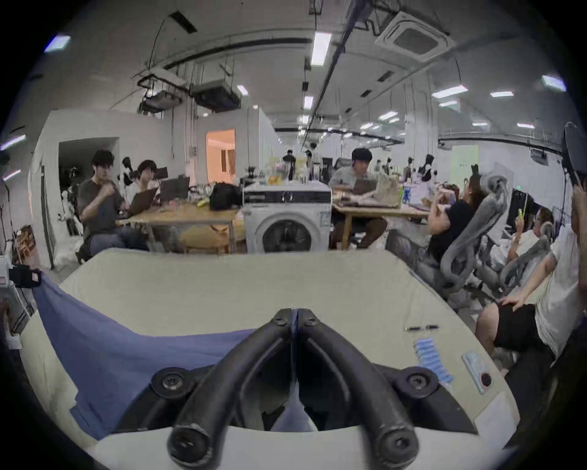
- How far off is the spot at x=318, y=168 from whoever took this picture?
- about 1.45 meters
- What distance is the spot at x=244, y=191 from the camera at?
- about 1.08 meters
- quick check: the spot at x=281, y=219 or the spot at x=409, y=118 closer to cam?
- the spot at x=281, y=219
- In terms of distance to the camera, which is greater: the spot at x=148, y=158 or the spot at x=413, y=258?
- the spot at x=148, y=158
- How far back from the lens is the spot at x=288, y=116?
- about 6.38 meters
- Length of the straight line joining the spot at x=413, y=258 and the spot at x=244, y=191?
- about 1.13 meters
